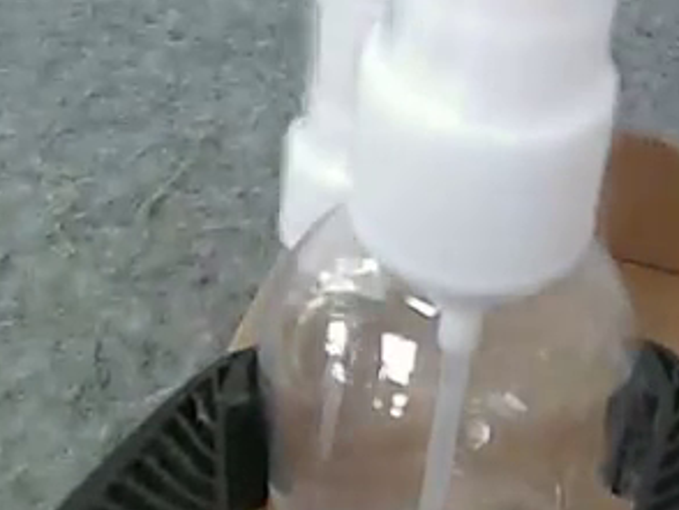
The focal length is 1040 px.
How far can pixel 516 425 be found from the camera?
0.360 feet

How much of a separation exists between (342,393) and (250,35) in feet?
0.843

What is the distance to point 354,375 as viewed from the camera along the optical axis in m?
0.111

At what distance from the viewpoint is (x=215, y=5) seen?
1.191 feet

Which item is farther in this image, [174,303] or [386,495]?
[174,303]

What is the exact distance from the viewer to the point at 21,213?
1.039 feet

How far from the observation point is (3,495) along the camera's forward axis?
265 millimetres

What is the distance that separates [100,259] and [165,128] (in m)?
0.050

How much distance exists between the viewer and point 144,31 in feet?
1.178

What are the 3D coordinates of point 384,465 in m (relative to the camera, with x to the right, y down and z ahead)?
(0.005, 0.023, 0.116)

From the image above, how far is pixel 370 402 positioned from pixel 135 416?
0.558 ft

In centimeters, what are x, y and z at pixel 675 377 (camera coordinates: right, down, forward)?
(3.9, 1.4, 11.8)

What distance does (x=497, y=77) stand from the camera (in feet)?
0.249

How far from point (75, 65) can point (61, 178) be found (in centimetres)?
4.9

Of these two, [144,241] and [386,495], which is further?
[144,241]

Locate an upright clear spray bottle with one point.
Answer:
(421, 377)

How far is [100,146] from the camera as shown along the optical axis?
1.079ft

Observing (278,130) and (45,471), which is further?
(278,130)
